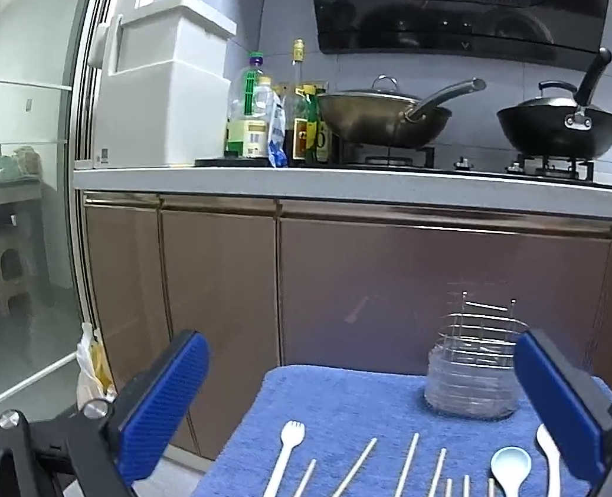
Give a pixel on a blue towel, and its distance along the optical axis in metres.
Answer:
(344,395), 0.538 metres

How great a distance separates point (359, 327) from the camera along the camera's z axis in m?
0.598

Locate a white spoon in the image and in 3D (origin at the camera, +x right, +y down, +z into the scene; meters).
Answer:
(550, 468), at (0.281, 0.279, 0.305)

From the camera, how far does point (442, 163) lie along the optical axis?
40.03 inches

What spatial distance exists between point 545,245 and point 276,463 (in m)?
0.496

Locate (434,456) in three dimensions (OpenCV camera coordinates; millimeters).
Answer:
(152, 269, 386)

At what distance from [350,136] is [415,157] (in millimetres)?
166

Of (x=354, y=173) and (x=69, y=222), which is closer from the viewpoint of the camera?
(x=354, y=173)

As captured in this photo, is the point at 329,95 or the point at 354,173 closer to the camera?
the point at 354,173

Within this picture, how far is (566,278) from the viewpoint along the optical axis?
0.471m

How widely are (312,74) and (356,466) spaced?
1.083 metres

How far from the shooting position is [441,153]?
39.81 inches

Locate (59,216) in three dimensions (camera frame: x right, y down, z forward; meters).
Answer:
(-0.776, -0.081, 0.935)

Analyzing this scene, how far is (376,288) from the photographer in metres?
0.573

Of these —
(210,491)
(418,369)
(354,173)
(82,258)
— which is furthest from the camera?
(82,258)

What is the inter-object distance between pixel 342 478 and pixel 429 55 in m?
1.097

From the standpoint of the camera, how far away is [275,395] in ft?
1.782

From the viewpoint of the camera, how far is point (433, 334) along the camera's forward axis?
1.842 ft

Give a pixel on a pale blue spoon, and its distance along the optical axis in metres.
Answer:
[512,474], 0.313 metres

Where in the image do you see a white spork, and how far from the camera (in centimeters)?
[276, 480], 36.1 centimeters

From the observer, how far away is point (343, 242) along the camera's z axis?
57.3cm
